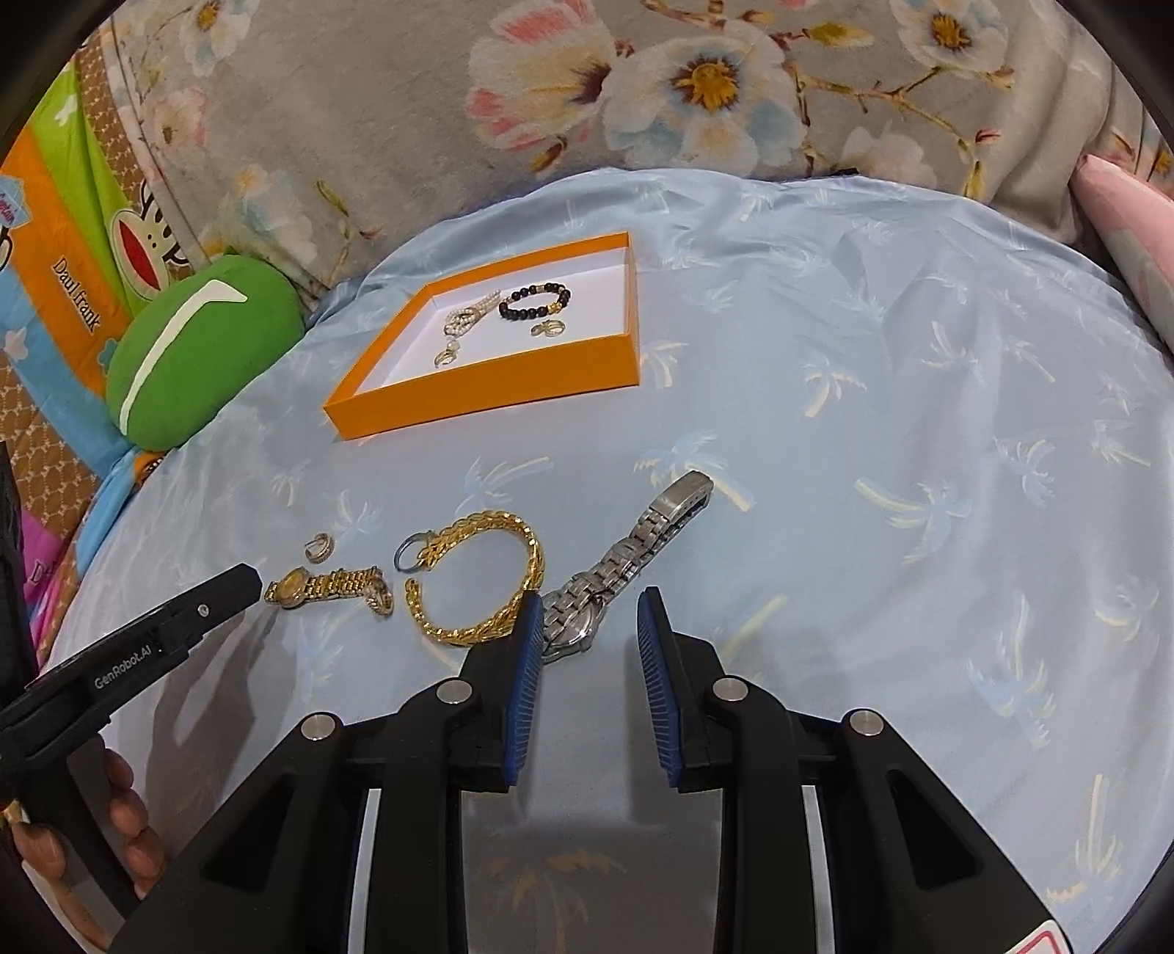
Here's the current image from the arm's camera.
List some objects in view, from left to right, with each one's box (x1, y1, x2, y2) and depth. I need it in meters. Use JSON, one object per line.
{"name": "gold wristwatch", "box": [264, 567, 393, 616], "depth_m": 0.187}
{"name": "ring", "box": [304, 532, 335, 564], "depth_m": 0.210}
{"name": "orange box", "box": [324, 233, 640, 440], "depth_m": 0.248}
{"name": "ring", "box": [363, 577, 394, 617], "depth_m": 0.174}
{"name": "silver wristwatch", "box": [543, 470, 714, 663], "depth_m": 0.147}

